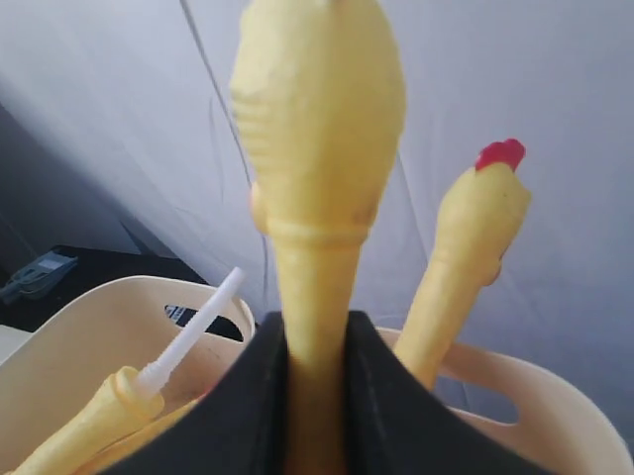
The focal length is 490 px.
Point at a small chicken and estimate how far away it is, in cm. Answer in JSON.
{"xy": [485, 205], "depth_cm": 22.3}
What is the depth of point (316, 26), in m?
0.084
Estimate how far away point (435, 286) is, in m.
0.228
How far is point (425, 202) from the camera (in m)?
0.379
